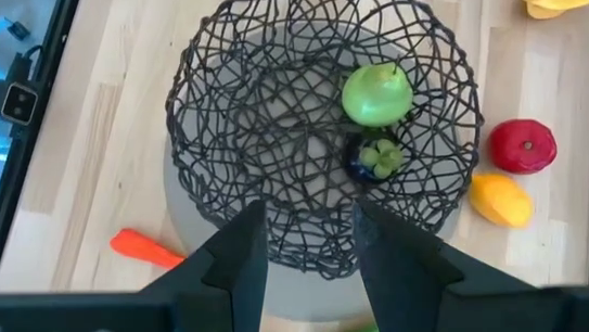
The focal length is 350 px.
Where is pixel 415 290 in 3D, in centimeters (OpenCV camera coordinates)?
(2.2, 2.3, 6.6)

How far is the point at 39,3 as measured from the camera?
131.4 cm

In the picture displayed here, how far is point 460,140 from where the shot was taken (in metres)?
0.473

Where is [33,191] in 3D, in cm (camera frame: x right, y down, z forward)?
(-33.9, 3.3, 43.1)

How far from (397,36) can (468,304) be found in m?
0.492

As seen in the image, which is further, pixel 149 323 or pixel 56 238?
pixel 56 238

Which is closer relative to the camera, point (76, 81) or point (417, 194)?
point (417, 194)

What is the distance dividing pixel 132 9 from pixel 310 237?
39.5 cm

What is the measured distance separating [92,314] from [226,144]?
16.25 inches

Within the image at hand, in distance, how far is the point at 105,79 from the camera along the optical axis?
45.6cm

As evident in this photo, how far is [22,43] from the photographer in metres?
1.261

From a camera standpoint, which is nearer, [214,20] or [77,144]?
[214,20]

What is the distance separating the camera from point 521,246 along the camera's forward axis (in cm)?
45.6

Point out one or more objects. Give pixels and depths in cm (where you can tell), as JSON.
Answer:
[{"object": "green apple", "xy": [378, 93], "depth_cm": 37.9}, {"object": "dark wire-mesh basket", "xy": [323, 105]}]

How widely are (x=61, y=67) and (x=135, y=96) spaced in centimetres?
11.4

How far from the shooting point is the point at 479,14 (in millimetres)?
496

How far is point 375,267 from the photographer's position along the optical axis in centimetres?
8.7

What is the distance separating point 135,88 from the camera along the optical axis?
1.497 feet
